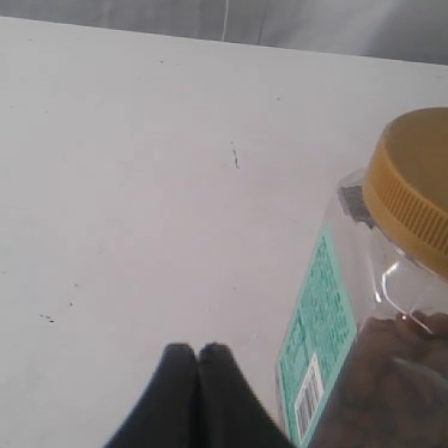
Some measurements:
tcp to the jar at (419, 330) along the approach axis, how far -> 0.059 m
If you want to line up with the jar at (419, 330), is it a left or a right move? -> Right
